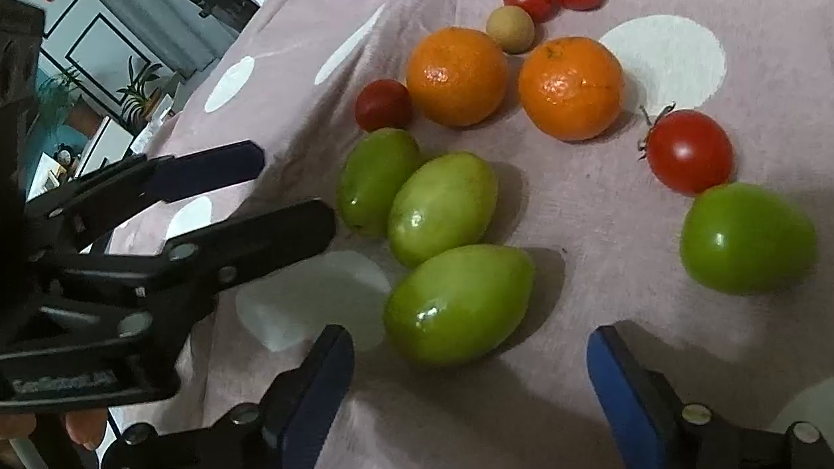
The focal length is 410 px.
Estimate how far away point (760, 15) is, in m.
0.14
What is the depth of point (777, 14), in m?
0.14
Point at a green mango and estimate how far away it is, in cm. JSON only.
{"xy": [463, 302], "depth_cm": 11.4}
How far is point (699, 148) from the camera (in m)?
0.12
